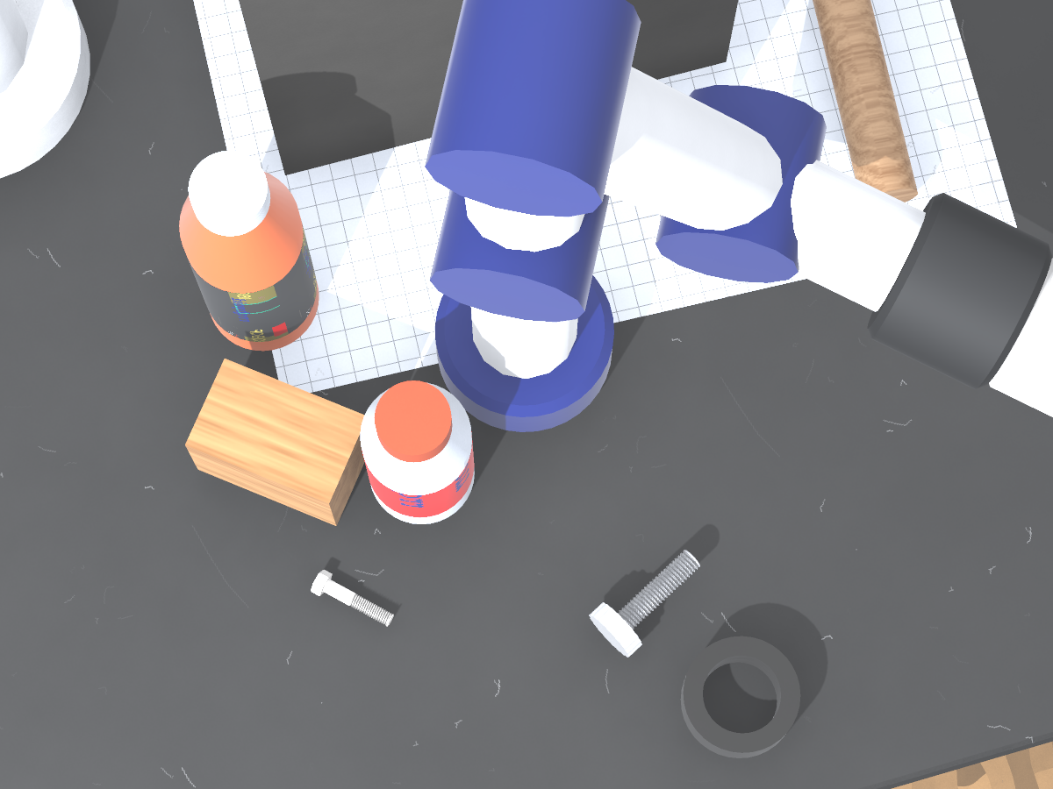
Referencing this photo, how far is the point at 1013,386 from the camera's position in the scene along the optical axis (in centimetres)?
109.0

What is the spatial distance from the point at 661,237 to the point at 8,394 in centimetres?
29.7

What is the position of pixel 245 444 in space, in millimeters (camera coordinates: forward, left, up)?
(1138, 115, -21)

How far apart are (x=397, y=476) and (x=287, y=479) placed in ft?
0.179

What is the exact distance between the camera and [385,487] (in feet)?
3.688

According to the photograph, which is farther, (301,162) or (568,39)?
(301,162)

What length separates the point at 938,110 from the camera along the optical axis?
1222 mm

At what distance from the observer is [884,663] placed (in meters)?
1.163

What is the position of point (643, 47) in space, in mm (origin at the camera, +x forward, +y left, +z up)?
(1182, -50, 147)

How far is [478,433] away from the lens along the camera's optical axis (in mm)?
1187

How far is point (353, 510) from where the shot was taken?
3.868 ft

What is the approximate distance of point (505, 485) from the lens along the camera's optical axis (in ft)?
3.877

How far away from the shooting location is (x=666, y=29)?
1168 mm

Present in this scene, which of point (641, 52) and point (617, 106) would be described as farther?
point (641, 52)

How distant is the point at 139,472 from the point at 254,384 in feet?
0.247

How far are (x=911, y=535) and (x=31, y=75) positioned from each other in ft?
1.383

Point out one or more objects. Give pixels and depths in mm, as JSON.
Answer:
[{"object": "bottle", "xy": [248, 252], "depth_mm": 1080}, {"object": "bolt", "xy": [641, 605], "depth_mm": 1154}]

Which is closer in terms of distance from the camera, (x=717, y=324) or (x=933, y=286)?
(x=933, y=286)
